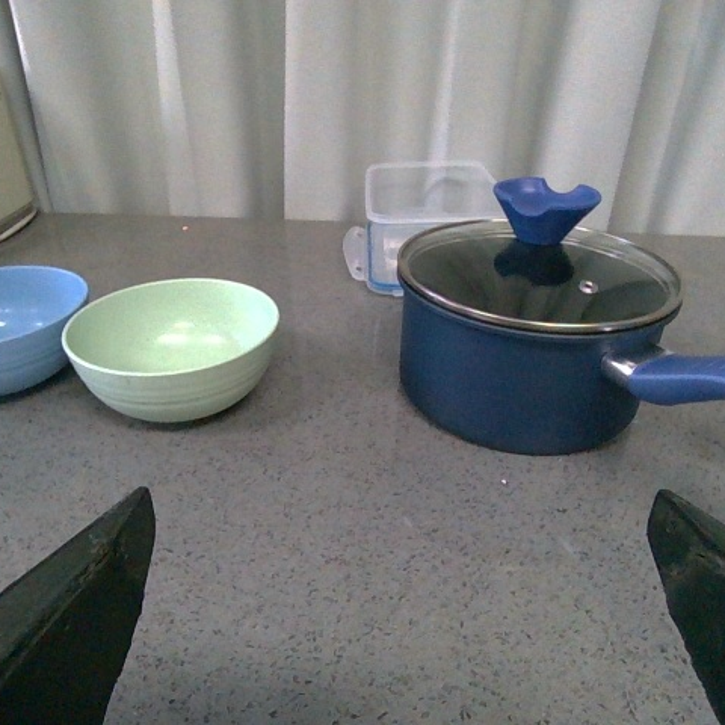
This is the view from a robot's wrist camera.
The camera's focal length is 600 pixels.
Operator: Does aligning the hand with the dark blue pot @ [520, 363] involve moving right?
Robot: yes
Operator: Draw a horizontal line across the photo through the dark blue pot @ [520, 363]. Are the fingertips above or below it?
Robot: below
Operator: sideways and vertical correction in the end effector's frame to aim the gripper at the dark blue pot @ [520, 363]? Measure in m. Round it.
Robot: right: 0.09 m, down: 0.09 m
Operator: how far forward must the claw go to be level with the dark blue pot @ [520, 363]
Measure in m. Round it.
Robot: 0.20 m
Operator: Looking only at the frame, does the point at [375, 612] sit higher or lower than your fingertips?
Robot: lower
